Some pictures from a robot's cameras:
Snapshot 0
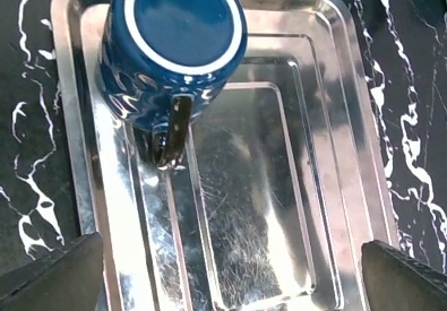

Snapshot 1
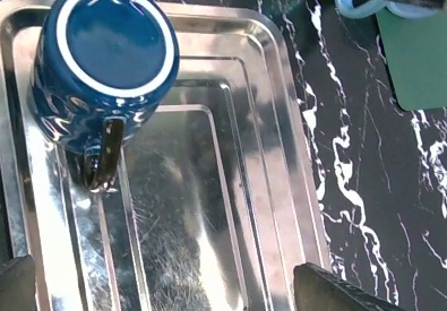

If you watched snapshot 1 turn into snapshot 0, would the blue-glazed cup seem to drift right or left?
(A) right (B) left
A
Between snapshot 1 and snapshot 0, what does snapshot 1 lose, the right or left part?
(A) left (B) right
A
